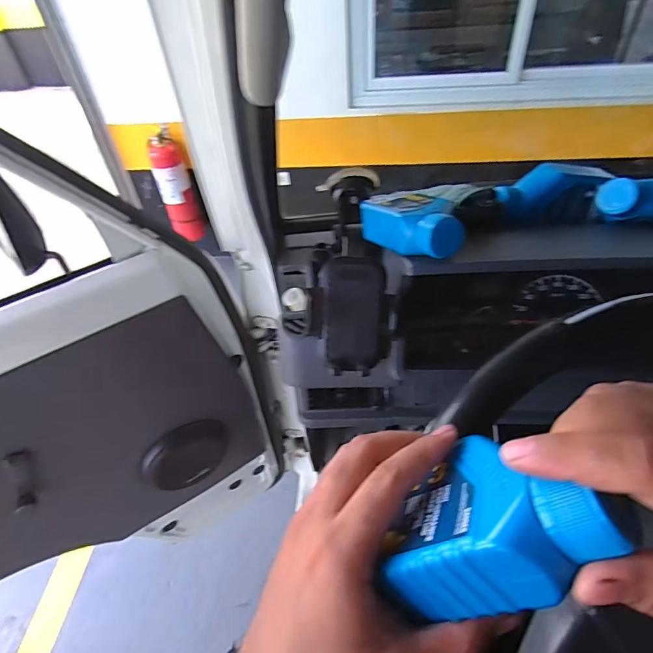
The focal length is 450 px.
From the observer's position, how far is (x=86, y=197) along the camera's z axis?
506 millimetres

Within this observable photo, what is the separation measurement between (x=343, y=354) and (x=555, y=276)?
0.27m

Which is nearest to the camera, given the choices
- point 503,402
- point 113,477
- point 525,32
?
point 503,402

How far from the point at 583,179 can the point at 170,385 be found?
28.10 inches

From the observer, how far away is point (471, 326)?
0.52m

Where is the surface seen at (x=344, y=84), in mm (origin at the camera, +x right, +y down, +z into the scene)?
(90, -1225, 2251)

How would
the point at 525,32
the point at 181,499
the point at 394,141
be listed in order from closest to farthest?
the point at 394,141, the point at 181,499, the point at 525,32

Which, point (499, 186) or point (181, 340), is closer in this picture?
point (499, 186)

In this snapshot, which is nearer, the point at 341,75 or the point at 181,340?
the point at 181,340

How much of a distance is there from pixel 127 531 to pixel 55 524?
0.13 m

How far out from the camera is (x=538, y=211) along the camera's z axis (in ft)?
1.68

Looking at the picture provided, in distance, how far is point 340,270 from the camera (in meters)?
0.43

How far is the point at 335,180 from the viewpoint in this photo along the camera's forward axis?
54.9 centimetres

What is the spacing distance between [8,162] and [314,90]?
6.925 feet

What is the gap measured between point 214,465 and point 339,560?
0.70 meters

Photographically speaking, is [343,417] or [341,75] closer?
[343,417]

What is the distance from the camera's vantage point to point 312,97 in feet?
7.43

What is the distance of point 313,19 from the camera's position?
208.8cm

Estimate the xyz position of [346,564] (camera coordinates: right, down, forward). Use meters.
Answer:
(0.009, 0.106, 0.199)

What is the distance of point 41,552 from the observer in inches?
30.56

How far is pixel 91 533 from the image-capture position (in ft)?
2.68

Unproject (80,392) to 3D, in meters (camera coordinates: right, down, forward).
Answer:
(-0.395, 0.106, 0.717)

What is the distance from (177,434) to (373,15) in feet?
7.06
